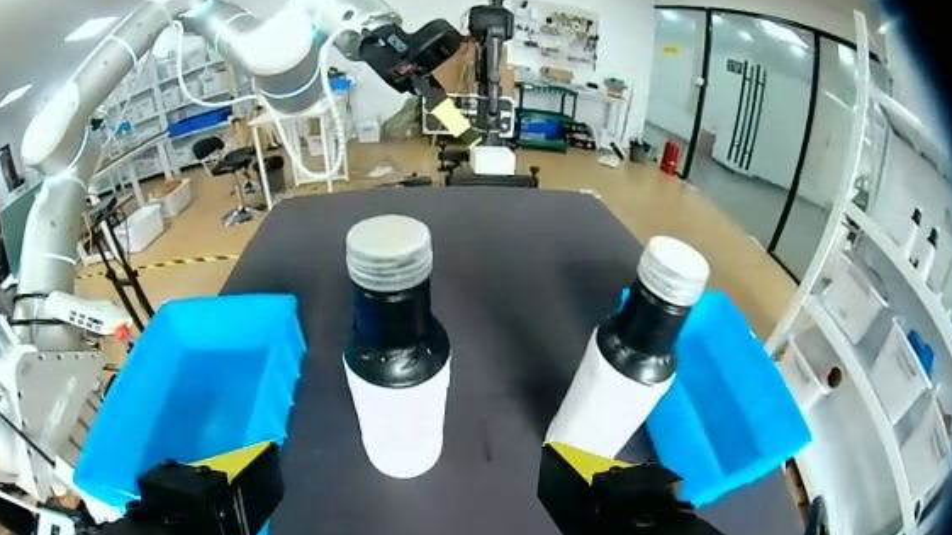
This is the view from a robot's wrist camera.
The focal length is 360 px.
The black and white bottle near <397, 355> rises 20cm from the table.
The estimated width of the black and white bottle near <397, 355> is 6cm.
